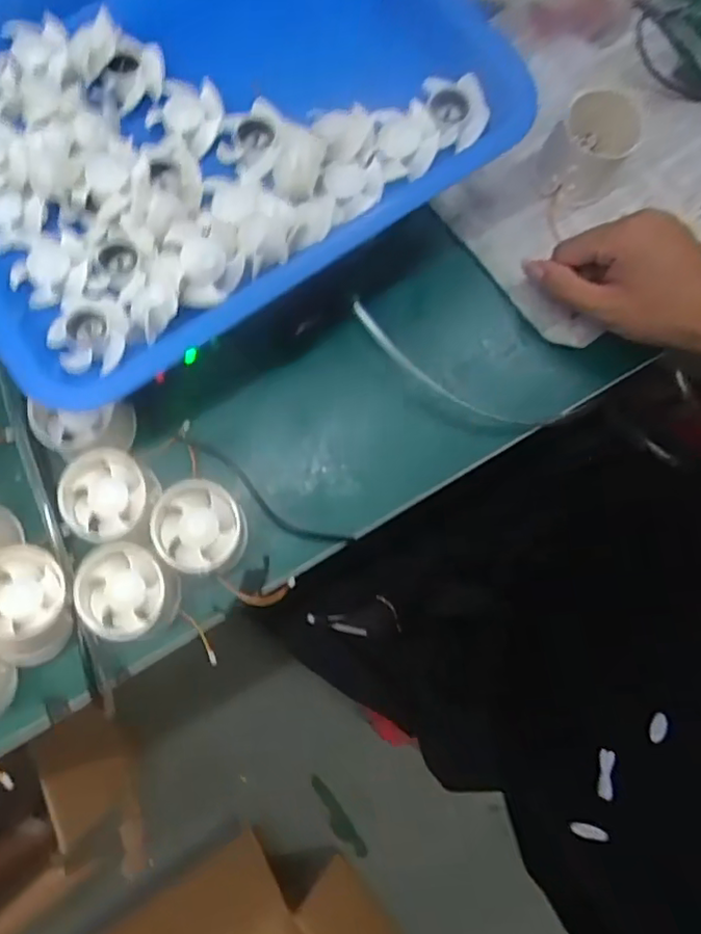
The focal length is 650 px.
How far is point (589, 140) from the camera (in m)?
0.41
